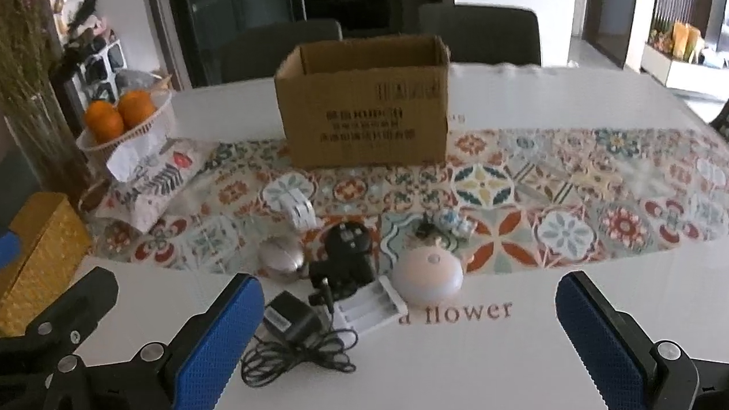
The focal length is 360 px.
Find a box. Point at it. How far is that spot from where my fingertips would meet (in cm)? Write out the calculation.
Where the fingertips would meet: pixel (411, 271), depth: about 12.9 cm
Box: pixel (353, 100), depth: about 46.2 cm
Forward = object depth - fingertip depth = 46.2 - 12.9 = 33.3 cm
Right of the fingertips: about -7.4 cm
Down from the fingertips: about -13.4 cm
Straight-line distance = sqrt(forward^2 + right^2 + down^2) = sqrt(33.3^2 + (-7.4)^2 + (-13.4)^2) = 36.6 cm
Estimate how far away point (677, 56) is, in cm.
201.1
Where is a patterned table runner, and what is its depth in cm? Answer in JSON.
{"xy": [548, 199], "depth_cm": 46.0}
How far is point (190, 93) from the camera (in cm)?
83.0
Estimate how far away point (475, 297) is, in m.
0.352
